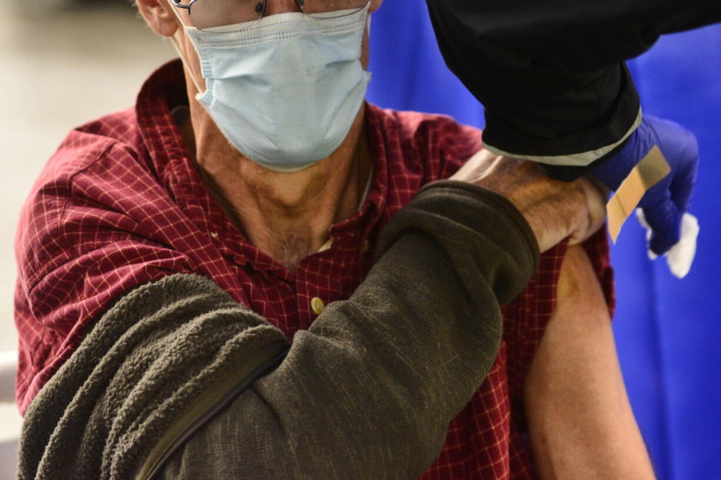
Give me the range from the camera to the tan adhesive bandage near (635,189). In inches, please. Its depth is about 41.4 in.
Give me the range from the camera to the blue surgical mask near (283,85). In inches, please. Its depth is about 40.0 in.
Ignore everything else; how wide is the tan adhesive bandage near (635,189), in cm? Close to 1.9 cm.
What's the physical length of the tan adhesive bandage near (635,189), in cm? Looks like 7.5 cm.
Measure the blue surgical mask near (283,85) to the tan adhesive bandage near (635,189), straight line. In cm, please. roughly 28.9 cm
